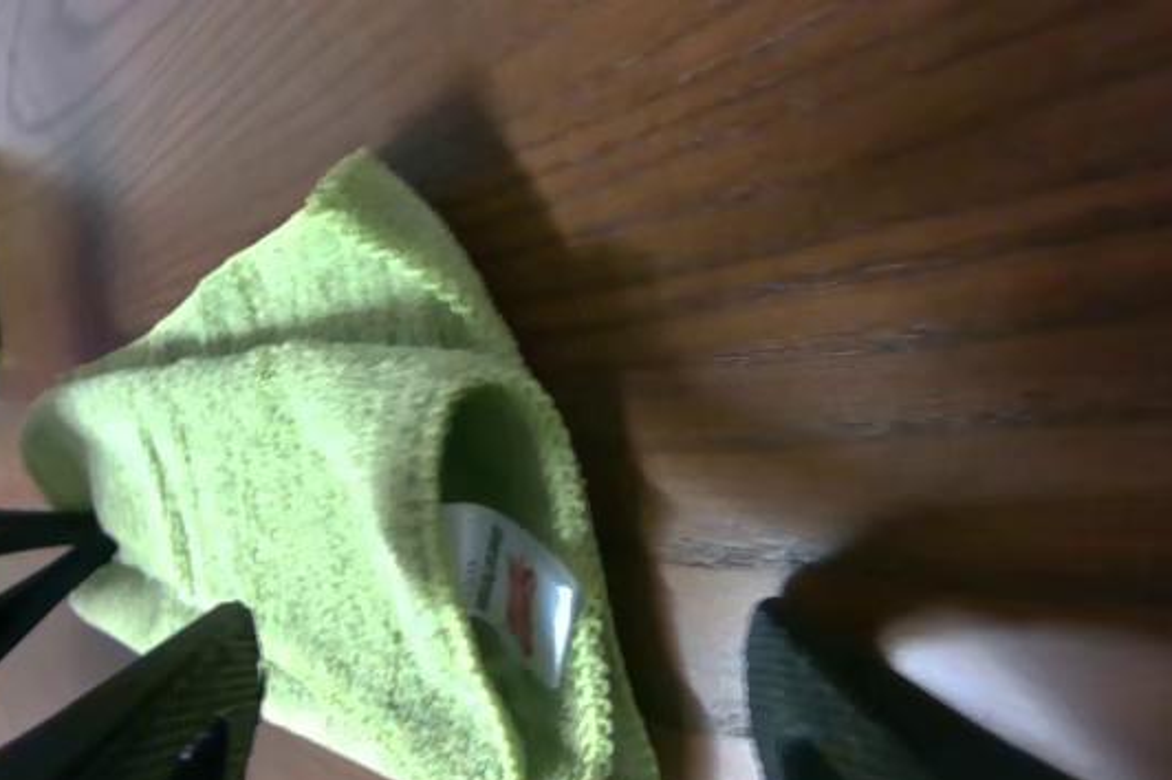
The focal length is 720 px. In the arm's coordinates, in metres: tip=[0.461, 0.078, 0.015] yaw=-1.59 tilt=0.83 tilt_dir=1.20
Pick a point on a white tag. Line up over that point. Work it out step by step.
White tag: pixel (514, 582)
Where the gripper would land: (563, 621)
Offset right in the picture ≈ -0.008 m
Offset up in the picture ≈ 0.004 m
Picture right, in the arm's axes = (cos(yaw), sin(yaw)) = (cos(-1.59), sin(-1.59)) = (-0.019, -1.000)
Picture up, in the arm's axes = (-sin(yaw), cos(yaw)) = (1.000, -0.019)
Move = offset right * picture right + offset up * picture up = -0.008 * (-0.019, -1.000) + 0.004 * (1.000, -0.019) = (0.004, 0.008) m
Target = tip + move = (0.461, 0.078) + (0.004, 0.008) = (0.465, 0.086) m
Distance to move = sqrt(0.004^2 + 0.008^2) = 0.009 m
Lined up to begin with (within 0.02 m)? 0.009 < 0.02, so yes
